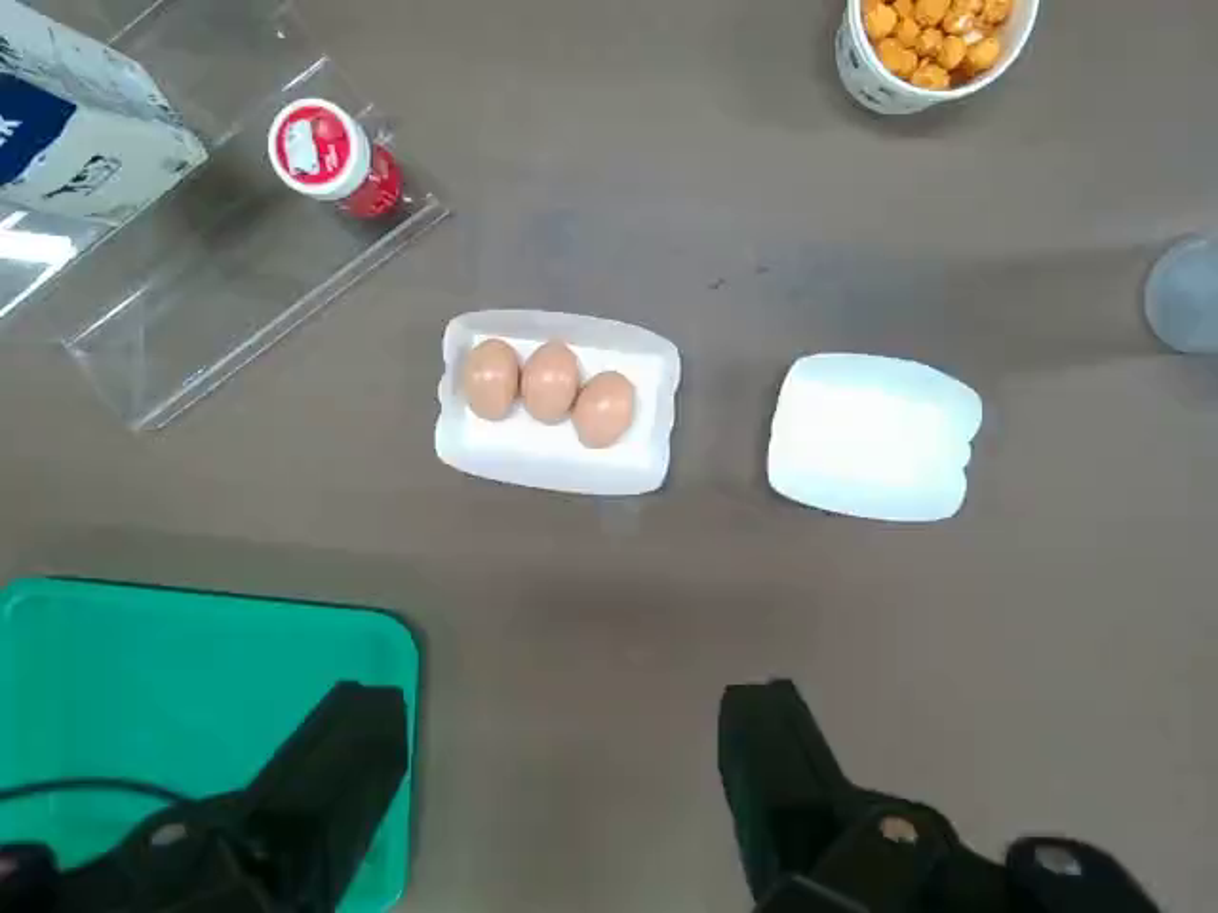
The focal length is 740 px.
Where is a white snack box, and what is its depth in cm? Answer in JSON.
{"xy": [874, 434], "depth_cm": 55.3}
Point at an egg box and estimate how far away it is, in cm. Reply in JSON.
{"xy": [514, 447], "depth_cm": 55.4}
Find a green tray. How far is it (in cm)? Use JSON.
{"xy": [193, 706], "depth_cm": 60.3}
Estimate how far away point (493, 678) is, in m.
0.600
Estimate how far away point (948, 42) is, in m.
0.480
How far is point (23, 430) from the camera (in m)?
0.572
